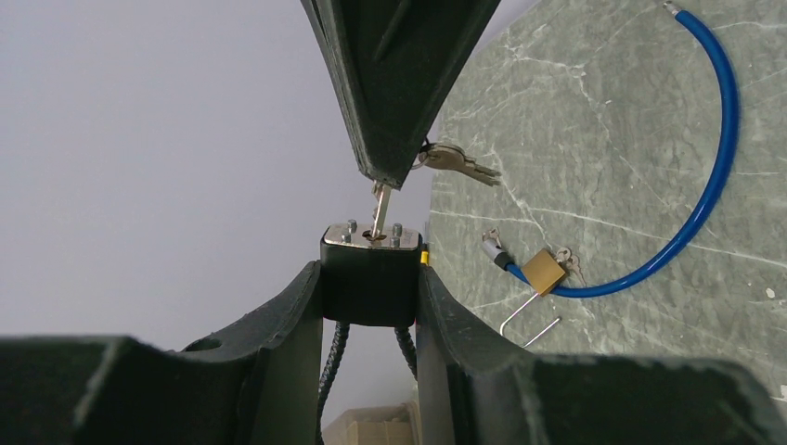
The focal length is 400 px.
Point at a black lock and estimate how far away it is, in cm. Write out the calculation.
Location: (369, 268)
Edges: (321, 271), (417, 277)
Size in pixels = sqrt((417 - 321)^2 + (277 - 271)^2) = 96 px
Actual size ≈ 3.2 cm
Depth = focal length * actual size / size in pixels = 400 * 3.2 / 96 = 13.3 cm
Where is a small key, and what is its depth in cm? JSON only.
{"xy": [444, 157], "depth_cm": 13.1}
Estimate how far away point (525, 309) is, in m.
0.575
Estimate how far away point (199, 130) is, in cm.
68.0
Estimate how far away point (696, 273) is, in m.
0.389
